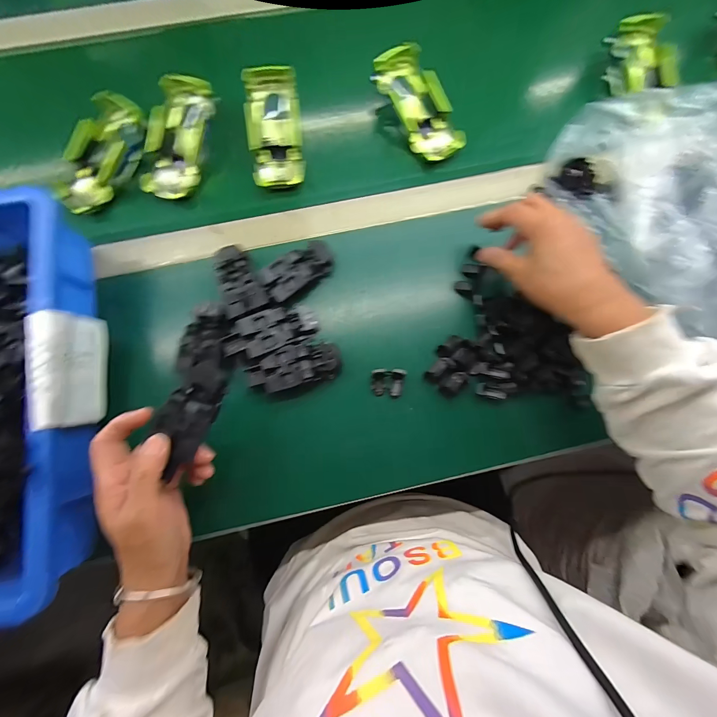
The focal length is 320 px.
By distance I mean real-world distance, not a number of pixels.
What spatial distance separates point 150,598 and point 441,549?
0.249 metres

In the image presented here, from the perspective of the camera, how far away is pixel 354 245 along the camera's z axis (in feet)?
1.288

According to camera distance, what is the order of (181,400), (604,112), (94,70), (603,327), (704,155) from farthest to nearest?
1. (94,70)
2. (604,112)
3. (704,155)
4. (181,400)
5. (603,327)

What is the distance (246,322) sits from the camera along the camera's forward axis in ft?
1.110

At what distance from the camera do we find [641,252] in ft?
1.111

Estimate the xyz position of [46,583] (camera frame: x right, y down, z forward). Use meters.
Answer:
(-0.239, 0.173, 0.246)

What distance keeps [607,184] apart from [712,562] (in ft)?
1.286

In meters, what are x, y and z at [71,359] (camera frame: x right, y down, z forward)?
(-0.267, 0.001, 0.298)

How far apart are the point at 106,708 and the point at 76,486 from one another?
0.164 meters

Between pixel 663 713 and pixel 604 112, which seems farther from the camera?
pixel 604 112

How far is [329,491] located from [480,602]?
18.8 cm

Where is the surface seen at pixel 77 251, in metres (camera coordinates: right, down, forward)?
(-0.292, -0.111, 0.333)

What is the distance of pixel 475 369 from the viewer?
1.150 ft

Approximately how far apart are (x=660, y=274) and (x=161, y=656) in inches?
22.16

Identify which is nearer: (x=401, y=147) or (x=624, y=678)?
(x=624, y=678)

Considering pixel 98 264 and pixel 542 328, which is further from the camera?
pixel 98 264

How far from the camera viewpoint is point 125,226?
406mm

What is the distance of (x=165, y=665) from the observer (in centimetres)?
25.2

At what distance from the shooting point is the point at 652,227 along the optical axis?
34.3cm

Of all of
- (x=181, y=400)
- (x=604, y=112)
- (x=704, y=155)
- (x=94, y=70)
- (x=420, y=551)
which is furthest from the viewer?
(x=94, y=70)

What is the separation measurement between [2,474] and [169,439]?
0.156m

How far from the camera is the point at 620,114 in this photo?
372mm

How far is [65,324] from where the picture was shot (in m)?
0.294
